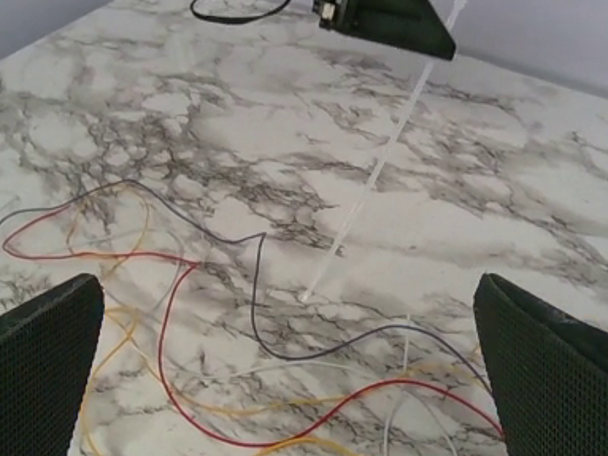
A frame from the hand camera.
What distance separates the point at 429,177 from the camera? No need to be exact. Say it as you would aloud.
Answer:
fifty-five centimetres
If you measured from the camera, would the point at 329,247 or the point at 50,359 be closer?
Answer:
the point at 50,359
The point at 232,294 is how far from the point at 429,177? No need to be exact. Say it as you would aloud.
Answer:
twenty-one centimetres
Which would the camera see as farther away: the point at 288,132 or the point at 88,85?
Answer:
the point at 88,85
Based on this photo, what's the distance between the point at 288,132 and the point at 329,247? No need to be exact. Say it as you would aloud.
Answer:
sixteen centimetres
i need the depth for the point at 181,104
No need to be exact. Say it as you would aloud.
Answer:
sixty-six centimetres
